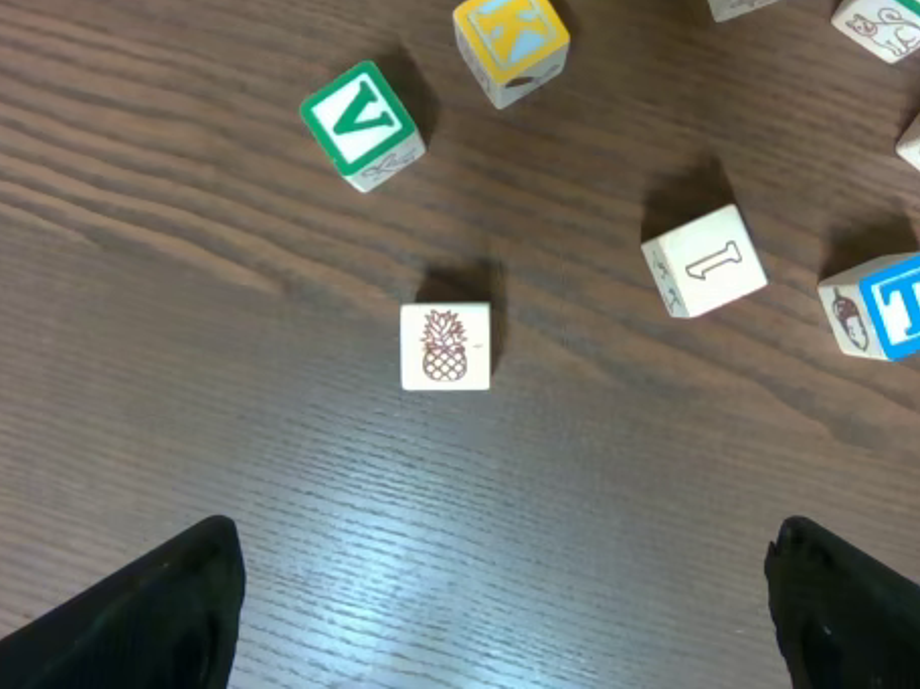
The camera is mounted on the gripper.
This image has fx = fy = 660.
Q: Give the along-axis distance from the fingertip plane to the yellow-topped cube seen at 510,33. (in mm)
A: Along the gripper's pointing direction, the yellow-topped cube seen at 510,33 lies ahead of the fingertips by 170 millimetres.
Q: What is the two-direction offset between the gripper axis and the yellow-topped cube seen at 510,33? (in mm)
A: Aligning the claw with the yellow-topped cube seen at 510,33 in gripper coordinates takes 4 millimetres to the right and 64 millimetres up.
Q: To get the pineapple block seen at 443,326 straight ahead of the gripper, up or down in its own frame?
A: For pointing at the pineapple block seen at 443,326, the required vertical shift in the gripper's frame is down.
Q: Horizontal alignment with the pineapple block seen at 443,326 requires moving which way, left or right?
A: Aligning the TCP with the pineapple block seen at 443,326 requires a shift to the left.
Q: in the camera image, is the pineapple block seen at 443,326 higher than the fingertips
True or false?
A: True.
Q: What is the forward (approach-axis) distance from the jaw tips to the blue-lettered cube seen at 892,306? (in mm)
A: The axial distance from the jaws to the blue-lettered cube seen at 892,306 is 133 millimetres.
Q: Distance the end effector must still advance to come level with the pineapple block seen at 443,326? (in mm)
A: The approach-axis offset between the TCP and the pineapple block seen at 443,326 is 129 millimetres.
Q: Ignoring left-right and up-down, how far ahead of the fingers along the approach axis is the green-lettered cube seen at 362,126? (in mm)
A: The forward offset of the green-lettered cube seen at 362,126 from the gripper's fingertips along the gripper's pointing direction is 156 millimetres.
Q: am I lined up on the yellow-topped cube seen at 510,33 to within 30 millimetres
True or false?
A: False
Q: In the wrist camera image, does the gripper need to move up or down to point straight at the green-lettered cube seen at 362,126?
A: Going by the hand-eye camera, the hand must shift toward the green-lettered cube seen at 362,126 up.
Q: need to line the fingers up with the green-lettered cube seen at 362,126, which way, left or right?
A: Aligning the TCP with the green-lettered cube seen at 362,126 requires a shift to the left.
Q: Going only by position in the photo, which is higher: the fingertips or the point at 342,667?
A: The fingertips are higher in the photo.
